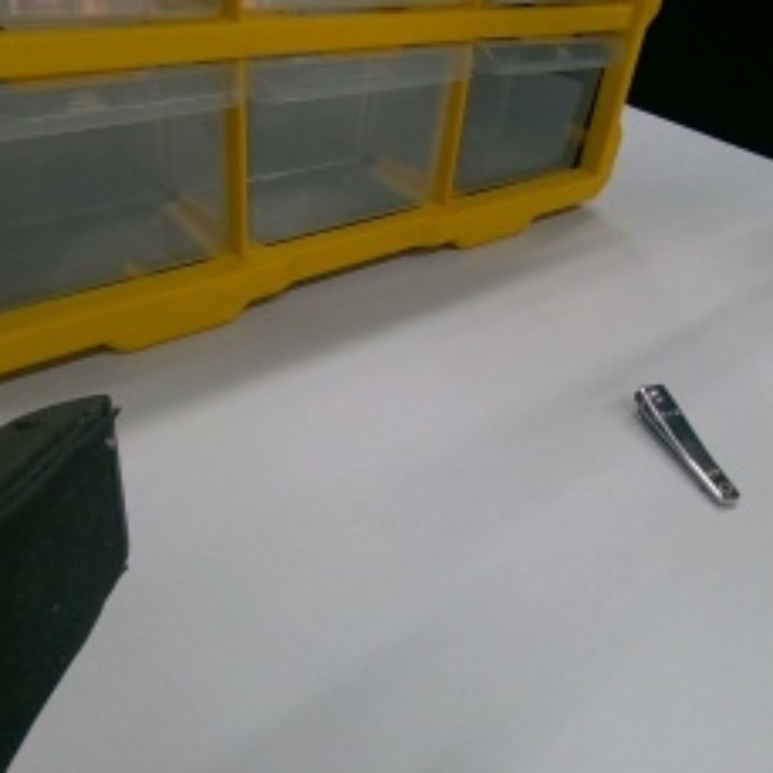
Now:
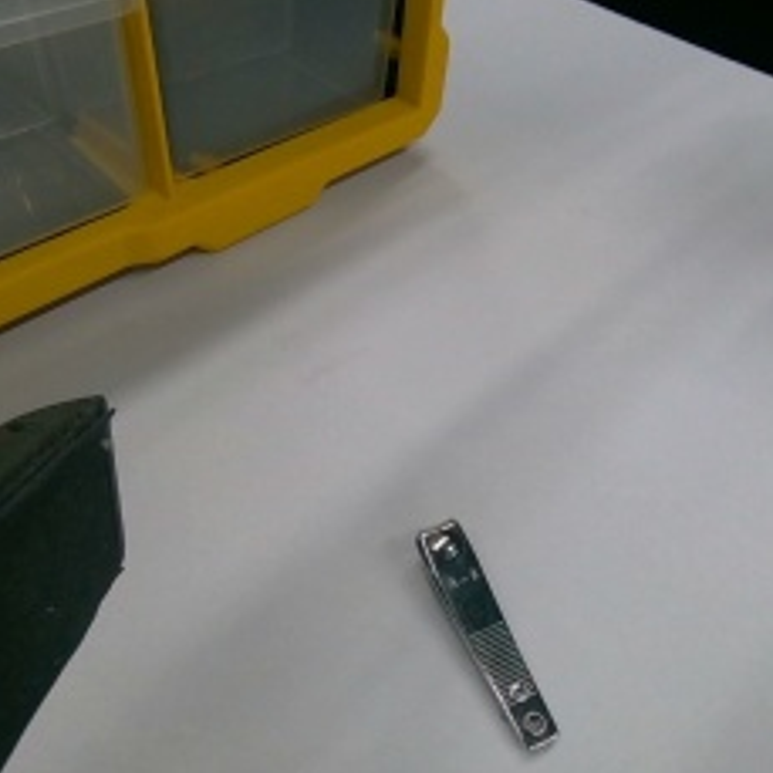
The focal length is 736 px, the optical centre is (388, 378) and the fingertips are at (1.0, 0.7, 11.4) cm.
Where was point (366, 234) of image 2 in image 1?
[561, 251]
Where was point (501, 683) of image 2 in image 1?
[700, 468]
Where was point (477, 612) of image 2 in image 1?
[680, 432]
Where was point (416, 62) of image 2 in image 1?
[598, 146]
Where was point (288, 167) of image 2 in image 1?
[514, 199]
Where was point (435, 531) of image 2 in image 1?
[650, 386]
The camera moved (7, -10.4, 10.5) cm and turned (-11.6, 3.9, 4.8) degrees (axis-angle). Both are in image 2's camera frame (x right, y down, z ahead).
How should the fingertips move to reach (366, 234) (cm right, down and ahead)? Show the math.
Match in image 1: (561, 251)
Lens distortion: small
Without the rotation = (561, 251) rotated by (11.6, -3.9, -4.8) degrees = (499, 80)
Disparity in y = 80 − 234 = -154 px
Pixels from centre = 80 − 378 = -298 px
Depth = (focal length × move down − pixels from centre × move ahead) / disparity = (736 × (-10.4) − (-298) × 10.5) / (-154) = (-7654.4 − (-3129)) / (-154) = -4525.4 / (-154) = 29.4 cm
Right of the camera = (x − centre x) × depth / focal length = (366 − 388) × 29.4 / 736 = -0.9 cm
Down from the camera = (y − centre y) × depth / focal length = (234 − 378) × 29.4 / 736 = -5.8 cm
Offset = (right, down, depth) − fingertips = (-0.9, -5.8, 29.4) − (1.0, 0.7, 11.4) = (-1.9, -6.5, 18.0) cm
Between the fingers? no
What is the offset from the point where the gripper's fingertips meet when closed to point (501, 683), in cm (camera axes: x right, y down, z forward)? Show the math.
Match in image 1: (700, 468)
Lens distortion: small
Without the rotation = (700, 468) rotated by (11.6, -3.9, -4.8) degrees = (642, 294)
Disparity in y = 294 − 683 = -389 px
Pixels from centre = 294 − 378 = -84 px
Depth = (focal length × move down − pixels from centre × move ahead) / disparity = (736 × (-10.4) − (-84) × 10.5) / (-389) = (-7654.4 − (-882)) / (-389) = -6772.4 / (-389) = 17.4 cm
Right of the camera = (x − centre x) × depth / focal length = (501 − 388) × 17.4 / 736 = 2.7 cm
Down from the camera = (y − centre y) × depth / focal length = (683 − 378) × 17.4 / 736 = 7.2 cm
Offset = (right, down, depth) − fingertips = (2.7, 7.2, 17.4) − (1.0, 0.7, 11.4) = (1.7, 6.5, 6.0) cm
Between the fingers? no
